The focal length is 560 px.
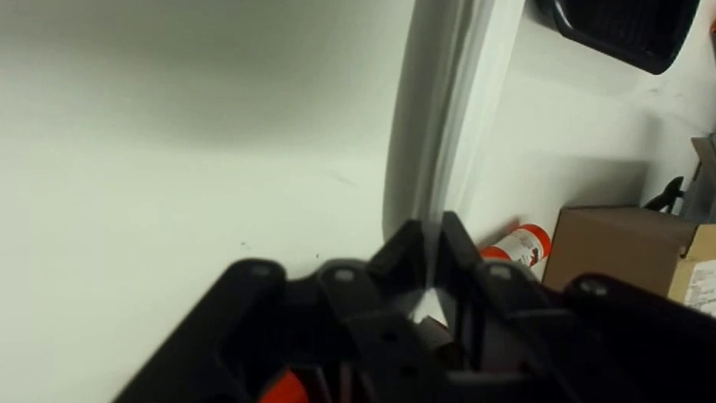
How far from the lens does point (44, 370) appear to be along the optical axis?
269mm

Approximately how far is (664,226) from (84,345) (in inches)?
20.35

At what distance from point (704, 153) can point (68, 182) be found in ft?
2.026

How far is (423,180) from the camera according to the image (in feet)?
0.516

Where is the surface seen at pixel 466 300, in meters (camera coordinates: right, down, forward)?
(0.025, 0.023, 0.136)

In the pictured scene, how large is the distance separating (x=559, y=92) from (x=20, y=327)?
1.437 ft

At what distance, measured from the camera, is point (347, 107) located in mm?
345

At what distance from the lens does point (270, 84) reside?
0.304m

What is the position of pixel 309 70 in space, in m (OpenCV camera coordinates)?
(-0.028, -0.075, 0.318)

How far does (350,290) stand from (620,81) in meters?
0.528

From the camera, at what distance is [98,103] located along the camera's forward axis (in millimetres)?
247

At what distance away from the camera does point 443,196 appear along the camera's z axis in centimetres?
15.7

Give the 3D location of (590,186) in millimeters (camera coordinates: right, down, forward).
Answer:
(234, -16, 591)

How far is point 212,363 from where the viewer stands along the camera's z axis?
0.094 meters

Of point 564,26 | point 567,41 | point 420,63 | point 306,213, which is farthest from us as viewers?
point 567,41

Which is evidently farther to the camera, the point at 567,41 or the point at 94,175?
the point at 567,41

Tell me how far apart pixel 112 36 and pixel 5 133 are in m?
0.061

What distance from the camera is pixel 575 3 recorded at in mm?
453

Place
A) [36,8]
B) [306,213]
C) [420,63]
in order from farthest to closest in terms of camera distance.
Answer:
[306,213] > [36,8] > [420,63]

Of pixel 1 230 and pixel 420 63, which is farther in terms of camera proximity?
pixel 1 230

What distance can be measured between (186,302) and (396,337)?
0.240 metres

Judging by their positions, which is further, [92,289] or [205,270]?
[205,270]

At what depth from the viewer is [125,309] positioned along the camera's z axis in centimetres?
28.8
